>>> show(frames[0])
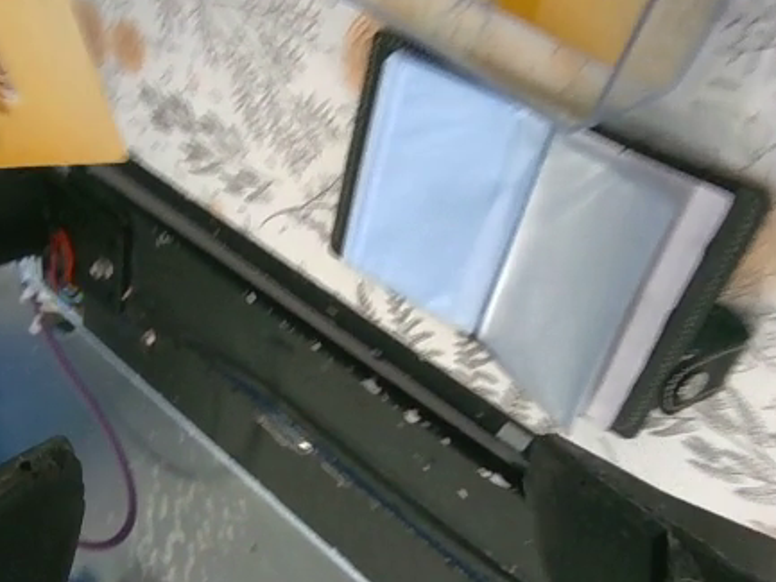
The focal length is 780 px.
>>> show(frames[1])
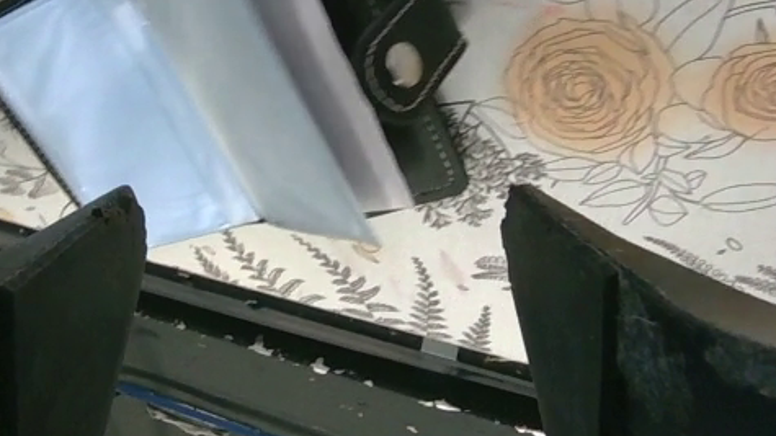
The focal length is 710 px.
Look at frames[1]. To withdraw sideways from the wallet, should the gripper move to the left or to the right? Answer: Right.
